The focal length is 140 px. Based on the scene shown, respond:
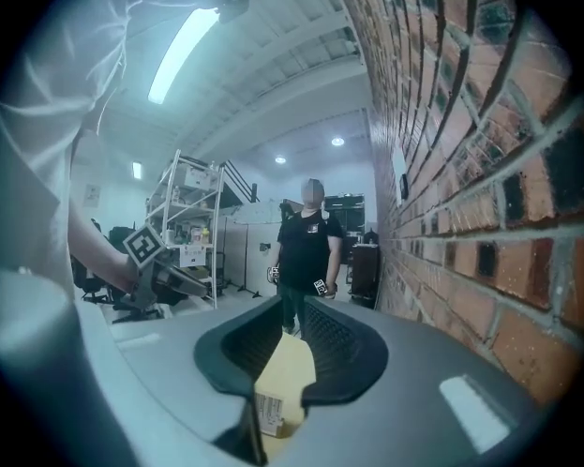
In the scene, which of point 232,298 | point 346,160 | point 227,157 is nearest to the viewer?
point 227,157

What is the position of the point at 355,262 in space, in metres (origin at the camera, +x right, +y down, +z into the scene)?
(1.136, 0.518, 2.384)

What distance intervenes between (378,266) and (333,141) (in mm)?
4419

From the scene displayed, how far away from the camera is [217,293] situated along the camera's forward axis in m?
2.353

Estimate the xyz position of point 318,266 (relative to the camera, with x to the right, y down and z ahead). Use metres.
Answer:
(0.196, 0.250, 1.038)

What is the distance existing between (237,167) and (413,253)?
17.055 feet

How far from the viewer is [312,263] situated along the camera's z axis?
104.2 centimetres

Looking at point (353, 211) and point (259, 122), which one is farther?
point (353, 211)

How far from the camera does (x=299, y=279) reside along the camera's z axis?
42.17 inches

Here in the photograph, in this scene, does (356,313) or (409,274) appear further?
(409,274)

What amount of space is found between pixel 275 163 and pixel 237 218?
10.903ft

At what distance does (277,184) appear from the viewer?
529.6 centimetres

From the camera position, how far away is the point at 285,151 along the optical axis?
16.180 ft

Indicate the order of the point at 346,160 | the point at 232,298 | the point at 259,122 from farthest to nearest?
the point at 346,160 > the point at 232,298 > the point at 259,122

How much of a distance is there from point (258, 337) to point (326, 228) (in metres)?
1.013

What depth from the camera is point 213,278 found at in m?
1.512

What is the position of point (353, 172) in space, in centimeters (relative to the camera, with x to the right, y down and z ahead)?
(218.4, -215.4, 448.8)

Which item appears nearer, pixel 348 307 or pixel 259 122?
pixel 348 307

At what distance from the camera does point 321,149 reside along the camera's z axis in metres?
5.022

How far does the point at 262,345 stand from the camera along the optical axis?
77 millimetres

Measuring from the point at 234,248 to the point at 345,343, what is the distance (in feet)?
10.422

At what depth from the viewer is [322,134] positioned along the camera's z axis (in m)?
4.314

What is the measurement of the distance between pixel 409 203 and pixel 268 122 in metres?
1.647
